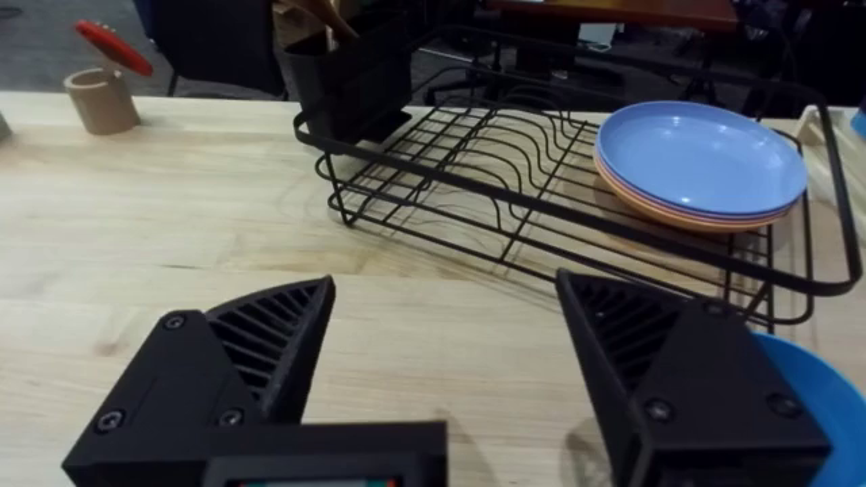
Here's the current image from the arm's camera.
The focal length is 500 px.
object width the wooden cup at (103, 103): 5.8 cm
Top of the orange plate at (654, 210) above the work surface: 4.7 cm
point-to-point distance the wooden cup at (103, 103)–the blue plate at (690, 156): 63.2 cm
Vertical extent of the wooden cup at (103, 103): 5.6 cm
